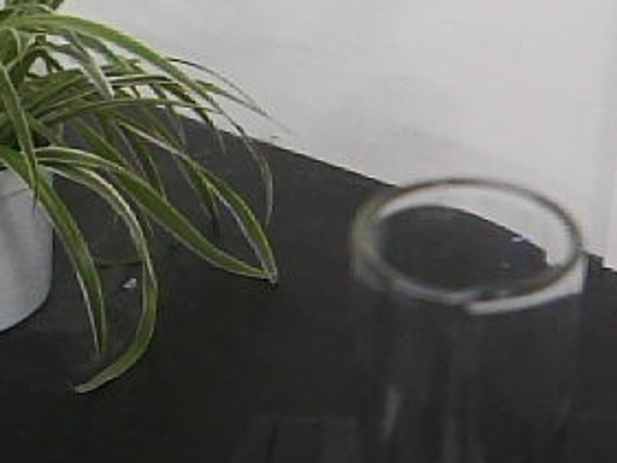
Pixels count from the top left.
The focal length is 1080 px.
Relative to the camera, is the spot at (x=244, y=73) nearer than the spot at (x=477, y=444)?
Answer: no
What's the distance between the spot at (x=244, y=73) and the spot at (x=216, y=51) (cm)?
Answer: around 4.1 cm
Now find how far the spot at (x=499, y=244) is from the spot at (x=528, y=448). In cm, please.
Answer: around 1.8 cm
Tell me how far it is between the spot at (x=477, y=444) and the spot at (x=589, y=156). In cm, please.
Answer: around 81.7 cm
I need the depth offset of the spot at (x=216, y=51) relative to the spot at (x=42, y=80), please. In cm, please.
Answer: around 39.1 cm
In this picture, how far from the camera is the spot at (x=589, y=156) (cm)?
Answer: around 87.5 cm
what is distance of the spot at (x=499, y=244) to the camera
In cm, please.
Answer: around 9.7 cm
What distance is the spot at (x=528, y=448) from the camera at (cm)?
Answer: around 9.3 cm
